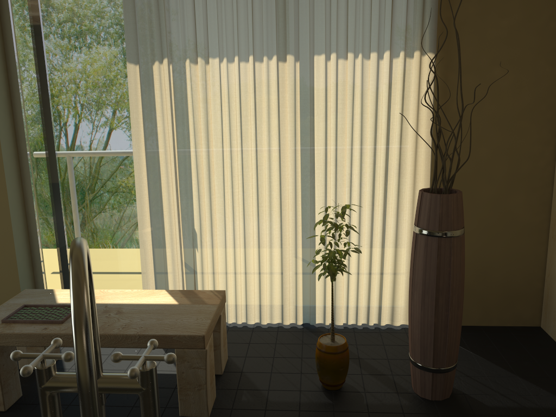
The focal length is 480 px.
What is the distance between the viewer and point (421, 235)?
83.8 inches

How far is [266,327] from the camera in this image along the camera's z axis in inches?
118

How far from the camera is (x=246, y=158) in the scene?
9.24 feet

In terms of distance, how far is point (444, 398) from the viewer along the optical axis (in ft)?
7.36

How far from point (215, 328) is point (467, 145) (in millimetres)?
1729

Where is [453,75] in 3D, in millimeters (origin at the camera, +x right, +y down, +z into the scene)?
(977, -700, 2686)

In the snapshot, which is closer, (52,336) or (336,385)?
(52,336)

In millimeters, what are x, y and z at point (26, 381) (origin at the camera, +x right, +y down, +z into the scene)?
(-1291, 927, 2475)

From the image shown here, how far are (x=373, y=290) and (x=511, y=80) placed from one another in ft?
4.70

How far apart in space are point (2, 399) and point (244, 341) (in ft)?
4.08

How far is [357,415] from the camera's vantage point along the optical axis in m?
2.15

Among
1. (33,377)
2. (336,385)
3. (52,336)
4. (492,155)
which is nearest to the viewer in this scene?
(52,336)

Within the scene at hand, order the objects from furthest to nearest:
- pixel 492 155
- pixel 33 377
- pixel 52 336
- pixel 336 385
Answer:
pixel 492 155, pixel 33 377, pixel 336 385, pixel 52 336

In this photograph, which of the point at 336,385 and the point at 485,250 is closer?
the point at 336,385

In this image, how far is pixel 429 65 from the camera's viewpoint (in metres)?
2.08

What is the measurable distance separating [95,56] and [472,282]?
2.69 m

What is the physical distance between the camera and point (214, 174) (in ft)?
9.40

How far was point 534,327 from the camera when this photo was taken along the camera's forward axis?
115 inches

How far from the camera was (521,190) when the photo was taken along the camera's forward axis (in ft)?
9.14

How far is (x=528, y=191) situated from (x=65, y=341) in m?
2.57

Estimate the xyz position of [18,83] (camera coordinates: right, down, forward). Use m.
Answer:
(-1.63, -0.74, 3.04)

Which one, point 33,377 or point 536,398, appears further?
point 33,377

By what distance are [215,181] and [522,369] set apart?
1.95m
